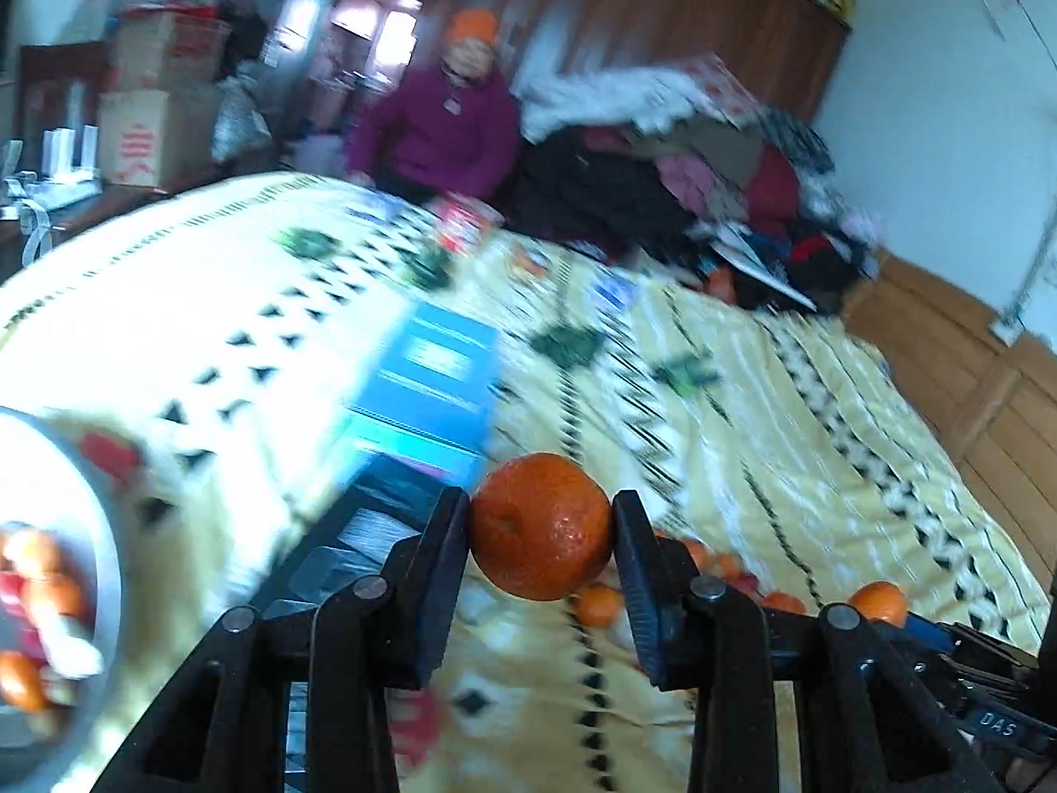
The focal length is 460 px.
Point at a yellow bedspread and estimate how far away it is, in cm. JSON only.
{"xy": [734, 411], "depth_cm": 82.2}
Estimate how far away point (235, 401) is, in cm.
37.2
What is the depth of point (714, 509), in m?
0.550
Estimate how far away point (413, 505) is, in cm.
22.6
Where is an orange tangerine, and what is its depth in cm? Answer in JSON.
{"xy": [540, 523], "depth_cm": 10.1}
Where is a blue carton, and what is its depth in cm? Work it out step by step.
Pixel: (428, 389)
Endpoints: (365, 375), (493, 407)
Size in the image = √((493 - 365)² + (407 - 375)²) = 132 px
True size ≈ 8.4 cm
Depth = focal length × true size / size in the image = 460 × 8.4 / 132 = 29.3 cm
